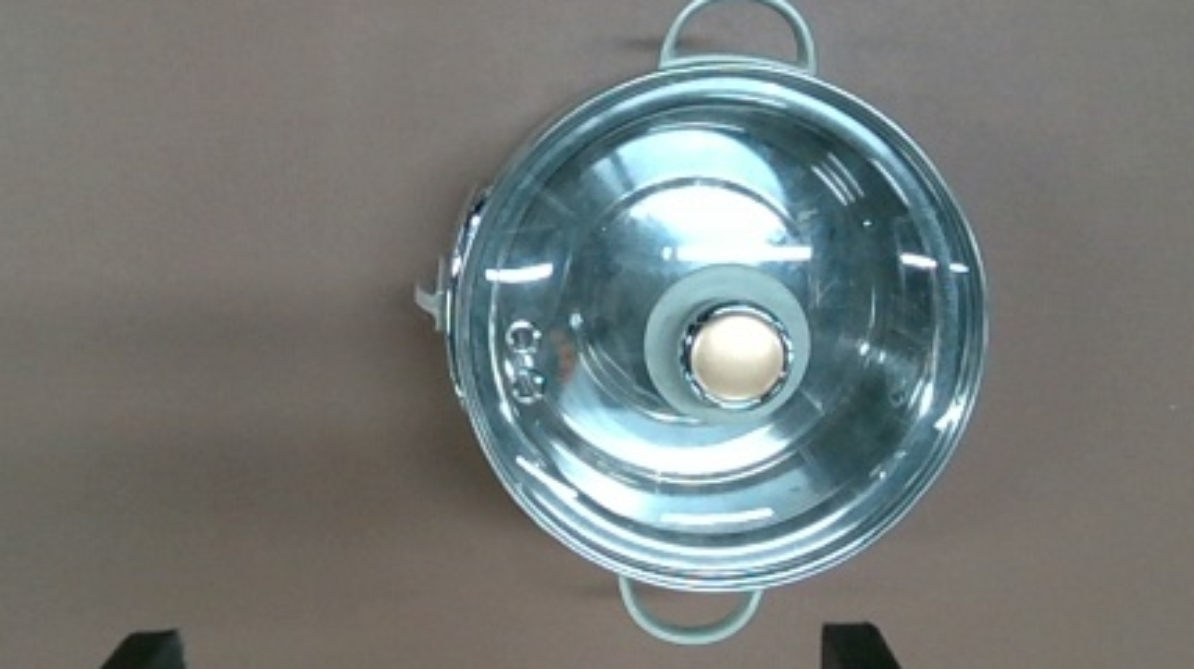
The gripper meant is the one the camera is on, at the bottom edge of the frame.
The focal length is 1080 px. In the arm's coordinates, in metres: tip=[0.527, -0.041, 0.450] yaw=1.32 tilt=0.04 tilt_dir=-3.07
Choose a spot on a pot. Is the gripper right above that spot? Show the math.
Pot: at (726, 326)
Spot straight below the gripper: (559, 302)
Error right in the picture ≈ 0.075 m
Error up in the picture ≈ 0.004 m
Picture right, in the arm's axes = (cos(yaw), sin(yaw)) = (cos(1.32), sin(1.32)) = (0.248, 0.969)
Picture up, in the arm's axes = (-sin(yaw), cos(yaw)) = (-0.969, 0.248)
Move = error right × picture right + error up × picture up = 0.075 × (0.248, 0.969) + 0.004 × (-0.969, 0.248) = (0.015, 0.074) m
Goal = tip + move = (0.527, -0.041) + (0.015, 0.074) = (0.542, 0.033) m
Distance to move = √(0.015² + 0.074²) = 0.076 m
Lined up (within 0.02 m)? 0.076 ≥ 0.02, so no
